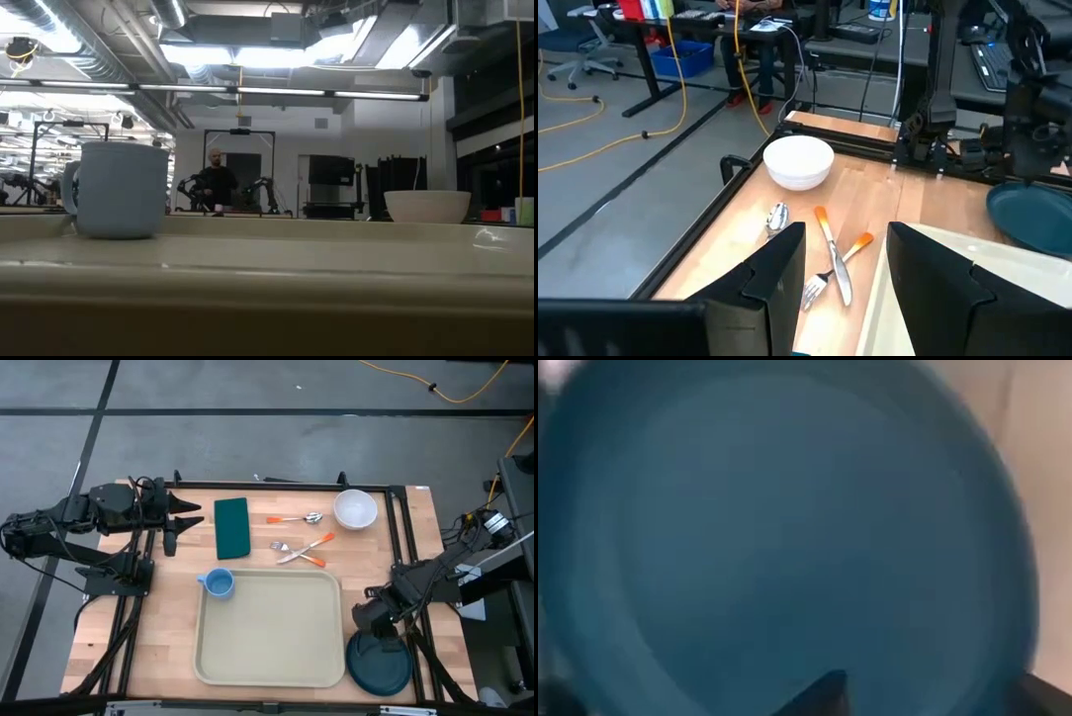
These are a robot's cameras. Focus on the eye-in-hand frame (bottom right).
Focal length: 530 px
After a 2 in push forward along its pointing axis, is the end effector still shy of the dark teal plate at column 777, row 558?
Yep.

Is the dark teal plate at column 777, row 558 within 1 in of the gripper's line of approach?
Nope.

